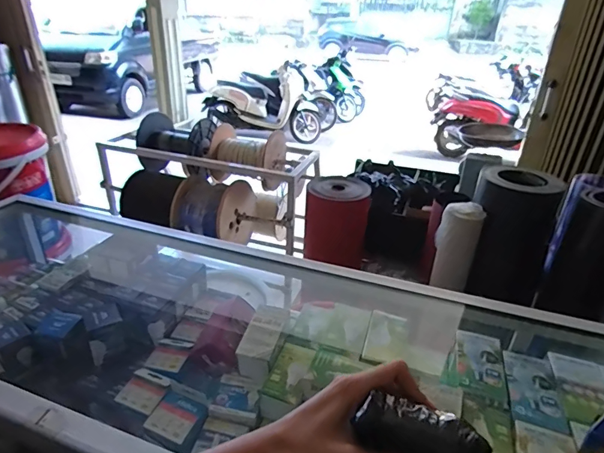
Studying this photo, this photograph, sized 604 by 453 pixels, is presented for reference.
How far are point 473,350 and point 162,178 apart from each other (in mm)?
1815

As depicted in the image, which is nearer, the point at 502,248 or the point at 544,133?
the point at 502,248

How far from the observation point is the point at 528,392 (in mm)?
536

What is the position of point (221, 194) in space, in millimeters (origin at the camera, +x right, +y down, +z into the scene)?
(-359, -142, 1745)

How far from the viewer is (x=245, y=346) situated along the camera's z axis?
0.587 meters

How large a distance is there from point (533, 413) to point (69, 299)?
73.0 centimetres

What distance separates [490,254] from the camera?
1.336 meters

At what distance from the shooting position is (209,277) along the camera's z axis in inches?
45.89

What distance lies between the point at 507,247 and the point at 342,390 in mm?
1192

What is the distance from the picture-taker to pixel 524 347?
0.602m

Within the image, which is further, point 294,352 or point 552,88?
point 552,88

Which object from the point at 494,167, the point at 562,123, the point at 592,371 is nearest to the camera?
the point at 592,371

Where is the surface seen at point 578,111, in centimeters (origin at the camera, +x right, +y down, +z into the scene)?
(144.7, -60.2, 214.3)

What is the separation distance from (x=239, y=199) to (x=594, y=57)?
1898 millimetres

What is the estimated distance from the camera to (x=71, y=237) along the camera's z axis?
1.425 m

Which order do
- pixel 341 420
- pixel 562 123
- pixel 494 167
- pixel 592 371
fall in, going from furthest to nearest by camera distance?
pixel 562 123 > pixel 494 167 > pixel 592 371 > pixel 341 420

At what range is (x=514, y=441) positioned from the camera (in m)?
0.475

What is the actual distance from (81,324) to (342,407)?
0.491 metres

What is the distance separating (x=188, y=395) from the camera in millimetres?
562

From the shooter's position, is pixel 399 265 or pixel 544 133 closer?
pixel 399 265

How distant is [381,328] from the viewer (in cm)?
63.6

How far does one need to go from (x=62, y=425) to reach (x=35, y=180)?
1.108 meters

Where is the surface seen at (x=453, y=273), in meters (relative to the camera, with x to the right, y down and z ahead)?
(0.517, 0.161, 1.383)
